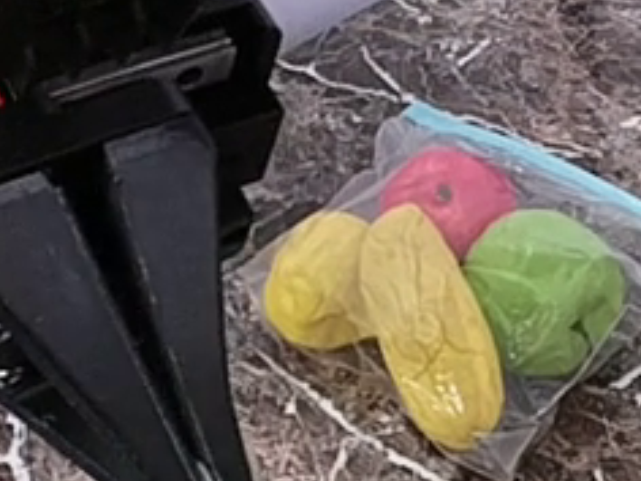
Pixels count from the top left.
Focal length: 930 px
6.4 inches wide hole, the light green ball at pixel <547, 281> pass or not
yes
checking depth order, the blue strip at pixel <419, 112> or the light green ball at pixel <547, 281> nearer the camera?
the light green ball
Guess how far the red ball at pixel <463, 191> is from the lens.
18.3 inches
